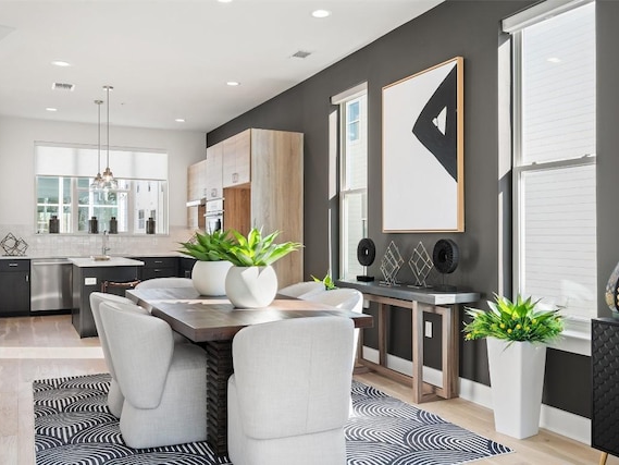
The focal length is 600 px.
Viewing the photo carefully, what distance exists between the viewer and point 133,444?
10.3 ft

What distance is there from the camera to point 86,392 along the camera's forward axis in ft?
14.1

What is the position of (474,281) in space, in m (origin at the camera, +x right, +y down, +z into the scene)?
(1.12, 0.33, 4.04)

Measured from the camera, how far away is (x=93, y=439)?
130 inches

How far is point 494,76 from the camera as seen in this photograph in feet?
12.7

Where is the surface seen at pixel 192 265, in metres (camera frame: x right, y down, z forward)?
(-1.66, 0.46, 8.52)

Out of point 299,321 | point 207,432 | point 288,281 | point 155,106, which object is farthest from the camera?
point 155,106

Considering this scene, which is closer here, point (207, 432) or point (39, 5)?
point (207, 432)

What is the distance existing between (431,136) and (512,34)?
2.97ft

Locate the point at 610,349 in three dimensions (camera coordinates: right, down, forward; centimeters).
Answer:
(137, 53, 269)

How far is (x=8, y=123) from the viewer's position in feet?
28.3

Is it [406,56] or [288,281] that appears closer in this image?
[406,56]

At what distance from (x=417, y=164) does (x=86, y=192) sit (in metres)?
6.33

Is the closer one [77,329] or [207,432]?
[207,432]

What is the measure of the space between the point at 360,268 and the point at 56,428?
2980 mm

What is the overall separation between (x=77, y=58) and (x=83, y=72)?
0.51 metres

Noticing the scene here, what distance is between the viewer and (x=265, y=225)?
20.6 feet

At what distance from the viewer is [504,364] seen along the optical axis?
333 cm

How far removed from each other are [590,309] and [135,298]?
2.79 meters

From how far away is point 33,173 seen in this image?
28.8ft

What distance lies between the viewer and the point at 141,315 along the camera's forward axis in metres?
3.01

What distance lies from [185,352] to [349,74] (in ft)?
10.6

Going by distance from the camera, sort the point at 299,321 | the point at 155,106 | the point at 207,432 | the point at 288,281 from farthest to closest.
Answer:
the point at 155,106 → the point at 288,281 → the point at 207,432 → the point at 299,321
